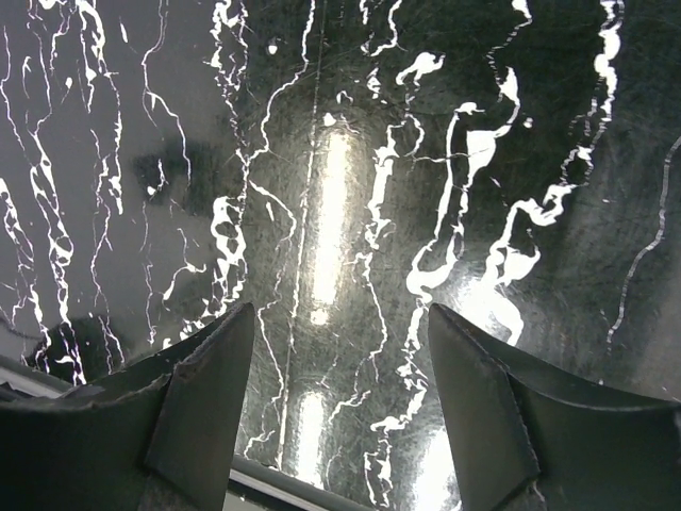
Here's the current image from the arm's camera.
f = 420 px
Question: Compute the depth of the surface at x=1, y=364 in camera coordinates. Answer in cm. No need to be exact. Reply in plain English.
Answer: Seen from the camera, the surface at x=1, y=364 lies at a depth of 40cm.

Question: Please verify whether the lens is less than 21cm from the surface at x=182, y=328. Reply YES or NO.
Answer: NO

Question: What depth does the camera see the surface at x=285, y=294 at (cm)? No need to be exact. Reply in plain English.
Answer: The surface at x=285, y=294 lies at roughly 27cm from the camera.

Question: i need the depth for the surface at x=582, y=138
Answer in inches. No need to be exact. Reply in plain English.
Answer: The depth of the surface at x=582, y=138 is 7in.

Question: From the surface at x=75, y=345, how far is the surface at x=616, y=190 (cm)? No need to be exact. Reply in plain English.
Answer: The direct distance between the surface at x=75, y=345 and the surface at x=616, y=190 works out to 41cm.

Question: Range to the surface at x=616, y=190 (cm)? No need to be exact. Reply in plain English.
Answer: The surface at x=616, y=190 is at a depth of 19cm.

